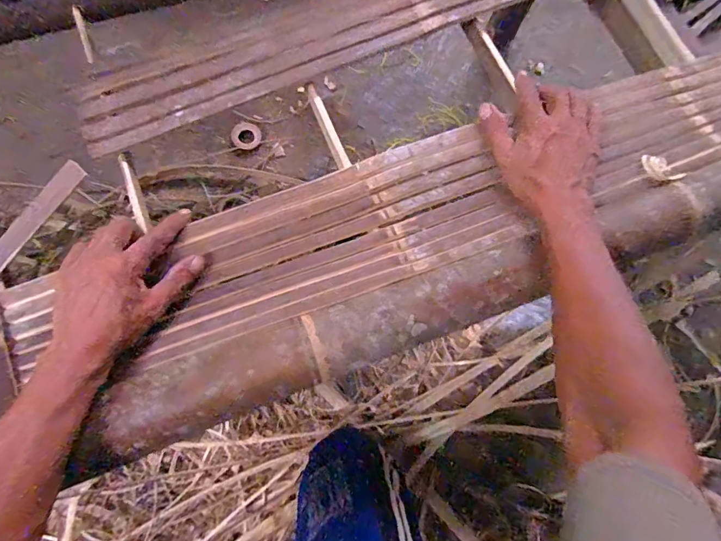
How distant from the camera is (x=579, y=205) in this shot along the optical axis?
0.45 metres

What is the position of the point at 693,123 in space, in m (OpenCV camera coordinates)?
(0.394, -0.176, 0.525)

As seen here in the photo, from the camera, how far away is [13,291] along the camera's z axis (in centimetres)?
41.4

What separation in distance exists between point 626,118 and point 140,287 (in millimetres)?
568

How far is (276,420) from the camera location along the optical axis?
72.9 centimetres

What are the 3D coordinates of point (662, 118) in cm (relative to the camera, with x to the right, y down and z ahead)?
(36.2, -18.4, 52.9)

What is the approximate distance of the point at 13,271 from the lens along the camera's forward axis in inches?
16.34

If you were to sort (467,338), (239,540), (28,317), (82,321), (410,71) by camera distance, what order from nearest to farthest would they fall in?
(82,321), (28,317), (239,540), (467,338), (410,71)

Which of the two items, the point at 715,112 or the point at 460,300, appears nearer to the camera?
the point at 460,300

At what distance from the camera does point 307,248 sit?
45.1 centimetres

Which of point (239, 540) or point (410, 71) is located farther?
point (410, 71)

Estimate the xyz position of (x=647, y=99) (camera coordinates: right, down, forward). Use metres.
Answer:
(0.345, -0.208, 0.529)

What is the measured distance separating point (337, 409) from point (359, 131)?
634 millimetres

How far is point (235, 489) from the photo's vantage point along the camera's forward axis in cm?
68.8

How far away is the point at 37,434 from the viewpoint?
0.33 metres

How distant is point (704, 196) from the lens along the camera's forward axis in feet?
1.60

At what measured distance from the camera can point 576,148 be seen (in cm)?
46.0

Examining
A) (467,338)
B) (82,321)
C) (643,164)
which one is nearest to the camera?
(82,321)

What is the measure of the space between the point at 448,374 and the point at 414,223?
1.198 feet

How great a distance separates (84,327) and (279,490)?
457 millimetres

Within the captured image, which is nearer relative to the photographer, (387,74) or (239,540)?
(239,540)

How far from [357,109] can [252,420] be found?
2.324ft

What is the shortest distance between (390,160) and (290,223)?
12.8 centimetres
